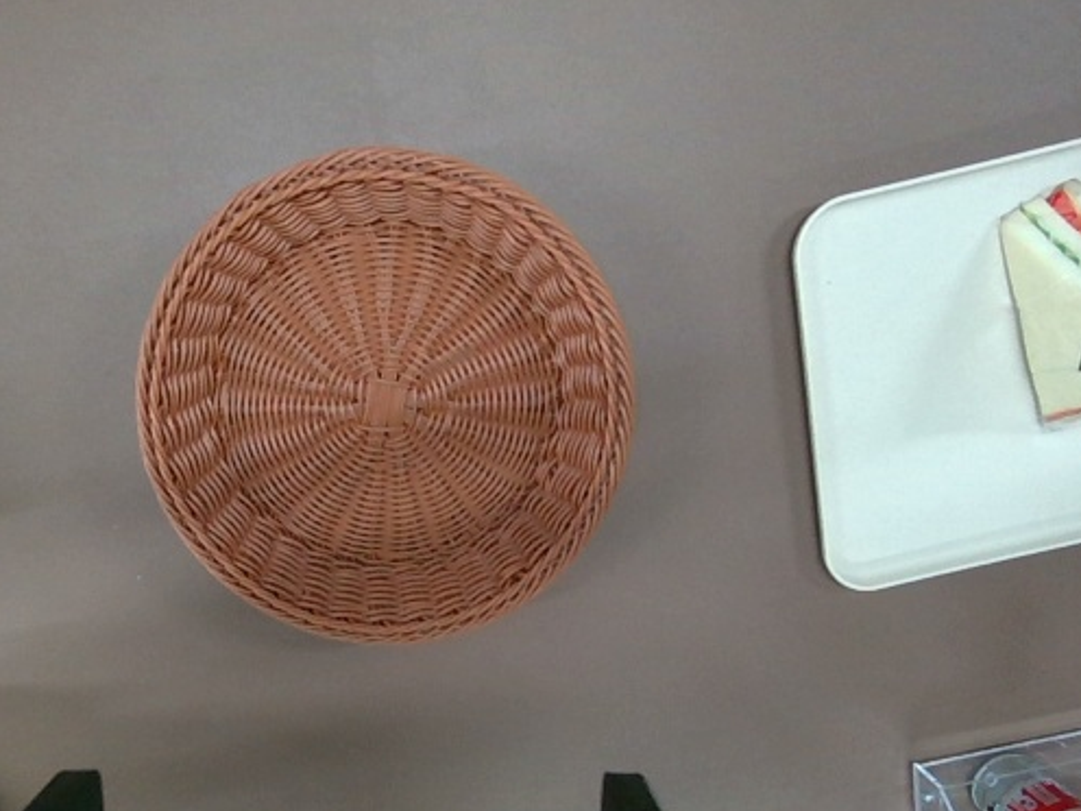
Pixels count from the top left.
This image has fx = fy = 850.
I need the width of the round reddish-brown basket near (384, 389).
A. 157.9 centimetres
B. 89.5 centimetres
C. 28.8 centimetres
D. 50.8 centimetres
C
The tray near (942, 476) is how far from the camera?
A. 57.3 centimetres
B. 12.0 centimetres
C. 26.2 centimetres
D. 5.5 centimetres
A
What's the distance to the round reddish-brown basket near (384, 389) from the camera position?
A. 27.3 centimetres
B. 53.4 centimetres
B
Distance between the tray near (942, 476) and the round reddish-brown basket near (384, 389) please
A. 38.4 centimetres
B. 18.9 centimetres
A
